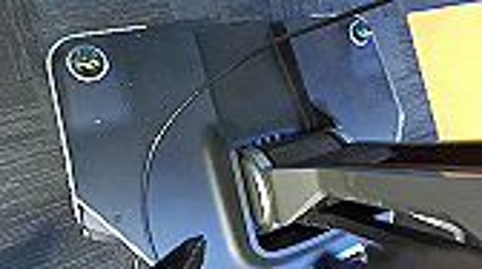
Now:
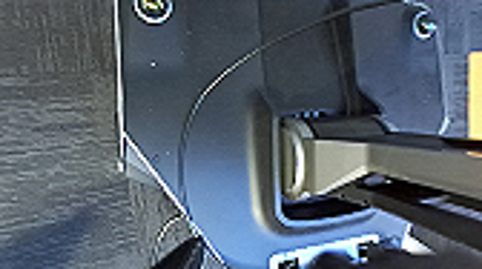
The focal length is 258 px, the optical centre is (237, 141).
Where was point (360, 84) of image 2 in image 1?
[311, 100]
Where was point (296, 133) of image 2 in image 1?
[254, 164]
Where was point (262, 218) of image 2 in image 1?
[240, 256]
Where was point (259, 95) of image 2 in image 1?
[213, 131]
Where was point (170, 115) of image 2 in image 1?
[125, 170]
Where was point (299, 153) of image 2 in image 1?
[260, 185]
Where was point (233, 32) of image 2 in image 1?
[176, 75]
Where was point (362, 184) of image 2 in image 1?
[323, 206]
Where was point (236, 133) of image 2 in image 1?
[197, 173]
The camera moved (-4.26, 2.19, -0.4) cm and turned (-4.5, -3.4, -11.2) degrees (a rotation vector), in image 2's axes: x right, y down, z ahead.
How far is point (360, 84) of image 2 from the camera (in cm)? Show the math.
In image 1: (311, 100)
Lens distortion: small
With the camera's turn undone = (311, 100) rotated by (4.5, 3.4, 11.2) degrees = (338, 95)
Parallax in x = 338 - 360 = -22 px
Pixels from centre = 338 - 237 = 101 px
Depth = (focal length · move right - pixels from centre · move ahead) / parallax = (258 · (-4.26) - 101 · (-0.4)) / (-22) = (-1099.08 - (-40.4)) / (-22) = -1058.68 / (-22) = 48.1 cm
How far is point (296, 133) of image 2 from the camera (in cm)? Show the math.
In image 1: (254, 164)
Lens distortion: small
With the camera's turn undone = (254, 164) rotated by (4.5, 3.4, 11.2) degrees = (266, 148)
Parallax in x = 266 - 296 = -30 px
Pixels from centre = 266 - 237 = 29 px
Depth = (focal length · move right - pixels from centre · move ahead) / parallax = (258 · (-4.26) - 29 · (-0.4)) / (-30) = (-1099.08 - (-11.6)) / (-30) = -1087.48 / (-30) = 36.2 cm
